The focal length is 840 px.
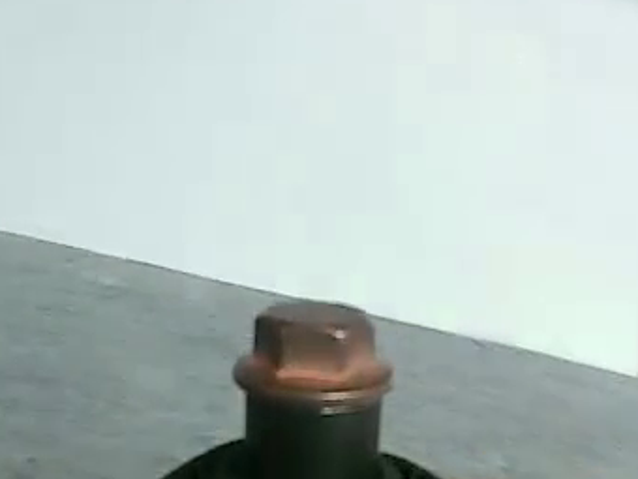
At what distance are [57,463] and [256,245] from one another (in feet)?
0.583

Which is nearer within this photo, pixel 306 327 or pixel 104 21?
pixel 306 327

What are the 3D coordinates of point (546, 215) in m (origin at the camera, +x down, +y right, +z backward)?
(-0.013, 0.119, -0.439)

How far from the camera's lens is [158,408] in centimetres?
34.7

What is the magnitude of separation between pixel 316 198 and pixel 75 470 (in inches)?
7.61

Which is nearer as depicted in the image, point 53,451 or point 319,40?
point 53,451

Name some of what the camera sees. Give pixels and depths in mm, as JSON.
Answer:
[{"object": "upright sleeved bolt", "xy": [304, 476], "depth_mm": 109}]

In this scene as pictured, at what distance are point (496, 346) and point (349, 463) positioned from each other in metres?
0.367

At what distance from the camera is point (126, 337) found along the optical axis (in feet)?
1.282

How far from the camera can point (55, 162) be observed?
442 millimetres

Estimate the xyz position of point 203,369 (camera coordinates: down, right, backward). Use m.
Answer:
(0.058, -0.052, -0.381)

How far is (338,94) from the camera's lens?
1.384 feet

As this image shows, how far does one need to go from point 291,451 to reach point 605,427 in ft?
1.123

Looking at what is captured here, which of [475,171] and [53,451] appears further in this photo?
[475,171]

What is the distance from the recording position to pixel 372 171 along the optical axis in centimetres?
43.5

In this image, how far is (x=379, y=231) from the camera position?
0.447 metres

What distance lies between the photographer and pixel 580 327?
462mm

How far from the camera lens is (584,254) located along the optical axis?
446mm
